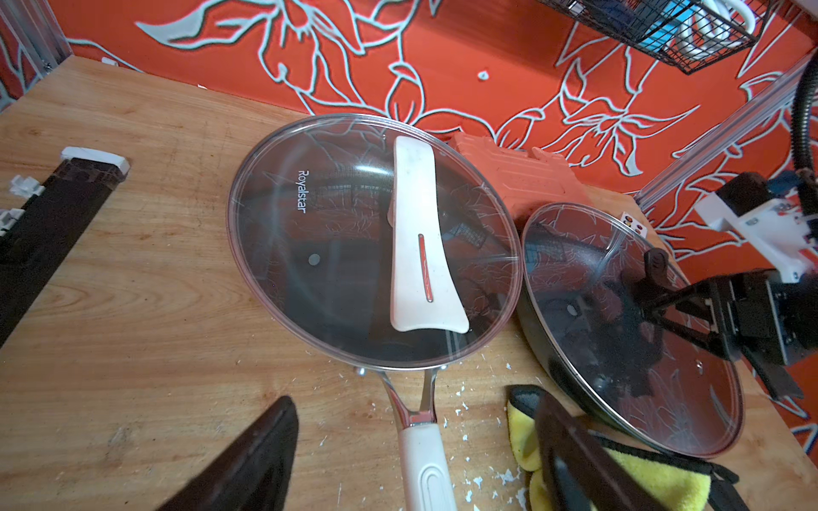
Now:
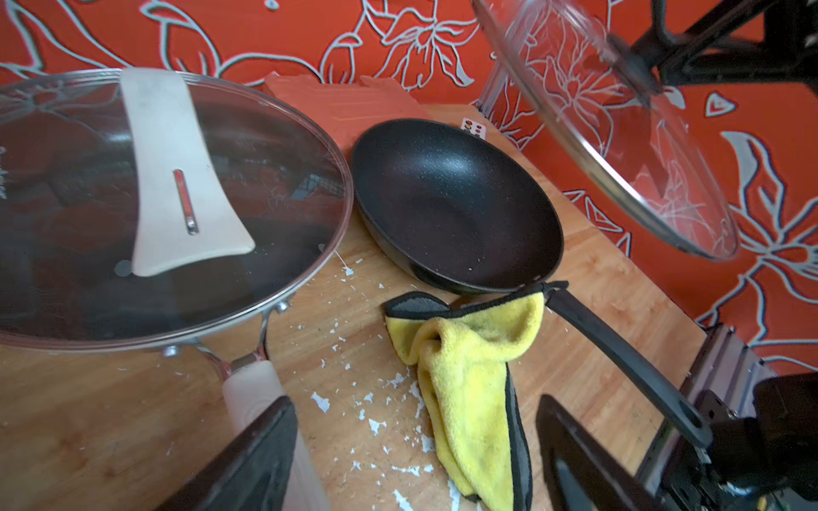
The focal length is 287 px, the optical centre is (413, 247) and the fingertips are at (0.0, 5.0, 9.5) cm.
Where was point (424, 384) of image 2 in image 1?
[537, 500]
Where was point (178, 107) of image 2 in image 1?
[427, 177]
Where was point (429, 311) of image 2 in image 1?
[554, 419]
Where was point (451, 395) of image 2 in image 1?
out of view
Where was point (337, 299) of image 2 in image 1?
[468, 362]
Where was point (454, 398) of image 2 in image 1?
out of view
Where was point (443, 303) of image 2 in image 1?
[568, 414]
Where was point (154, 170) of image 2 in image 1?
[406, 229]
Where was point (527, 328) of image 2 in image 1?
[680, 510]
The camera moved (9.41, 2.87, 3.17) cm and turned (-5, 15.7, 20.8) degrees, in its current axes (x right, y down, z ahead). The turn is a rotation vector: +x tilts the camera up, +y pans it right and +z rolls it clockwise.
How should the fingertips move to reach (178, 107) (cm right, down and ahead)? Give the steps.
In image 1: (427, 177)
Lens distortion: small
Without the rotation = (427, 177) rotated by (5, -15.7, -20.8) degrees = (316, 161)
Disparity in x = 316 − 178 = 138 px
Pixels from centre = 316 − 413 = -97 px
Depth = (focal length × move right − pixels from centre × move ahead) / disparity = (287 × 9.41 − (-97) × 3.17) / 138 = (2700.67 − (-307.49)) / 138 = 3008.16 / 138 = 21.8 cm
Right of the camera ≈ -18.0 cm
Down from the camera ≈ -10.0 cm
Offset = (right, down, depth) − fingertips = (-18.0, -10.0, 21.8) − (0.0, 5.0, 9.5) = (-18.0, -15.0, 12.3) cm
Would the fingertips close on that exact spot? no
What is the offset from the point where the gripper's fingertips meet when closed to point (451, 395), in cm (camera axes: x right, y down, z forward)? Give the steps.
In image 1: out of view, so can't triangulate
Depth ≈ 22.9 cm
Right of the camera ≈ 3.0 cm
Down from the camera ≈ 11.1 cm
Offset = (right, down, depth) − fingertips = (3.0, 11.1, 22.9) − (0.0, 5.0, 9.5) = (3.0, 6.1, 13.4) cm
Would the fingertips close on that exact spot? no
